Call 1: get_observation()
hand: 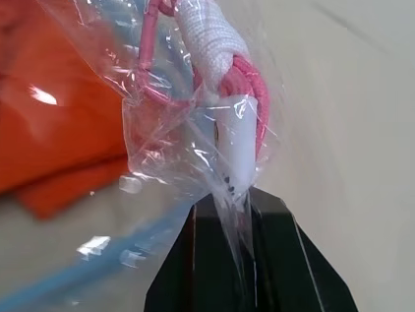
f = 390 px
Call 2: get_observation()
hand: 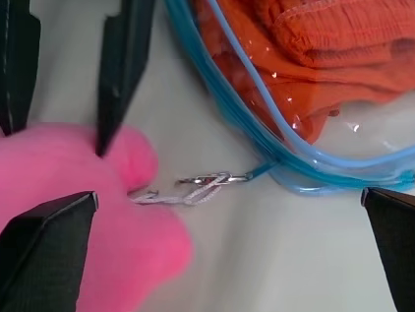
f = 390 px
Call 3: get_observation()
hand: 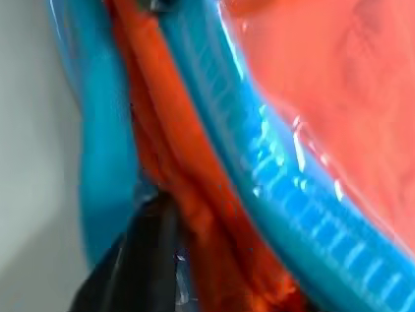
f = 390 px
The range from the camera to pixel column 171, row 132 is 0.08 m.
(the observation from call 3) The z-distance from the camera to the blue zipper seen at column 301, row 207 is 0.07 m.
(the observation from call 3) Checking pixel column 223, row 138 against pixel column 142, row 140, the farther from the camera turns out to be pixel column 142, row 140.
